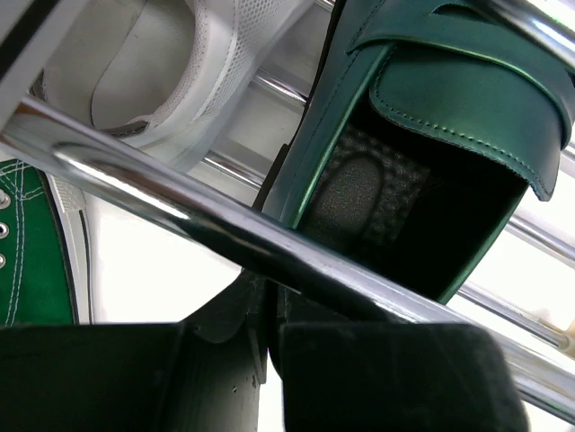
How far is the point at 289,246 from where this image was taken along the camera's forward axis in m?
0.066

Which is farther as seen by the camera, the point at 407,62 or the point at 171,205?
the point at 407,62

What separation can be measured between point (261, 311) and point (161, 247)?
179 millimetres

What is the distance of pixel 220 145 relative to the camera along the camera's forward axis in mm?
237

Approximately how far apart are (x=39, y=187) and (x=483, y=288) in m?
0.312

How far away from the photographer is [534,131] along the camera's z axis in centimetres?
11.2

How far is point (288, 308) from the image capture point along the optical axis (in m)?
0.086

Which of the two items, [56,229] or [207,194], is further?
[56,229]

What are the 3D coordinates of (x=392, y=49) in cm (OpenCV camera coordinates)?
(3.4, -5.7, 11.6)

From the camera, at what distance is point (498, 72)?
0.111 meters

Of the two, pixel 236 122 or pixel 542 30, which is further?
pixel 236 122

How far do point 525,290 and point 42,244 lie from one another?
33.7 centimetres

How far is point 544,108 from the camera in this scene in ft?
0.377

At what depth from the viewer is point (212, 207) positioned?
0.205 feet

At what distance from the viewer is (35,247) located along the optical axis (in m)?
0.208

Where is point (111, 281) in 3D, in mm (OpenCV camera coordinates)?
(-126, 43, 248)

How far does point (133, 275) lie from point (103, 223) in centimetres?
4.1

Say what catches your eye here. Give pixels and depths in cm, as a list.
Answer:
- chrome rod (181,202): 6.0 cm
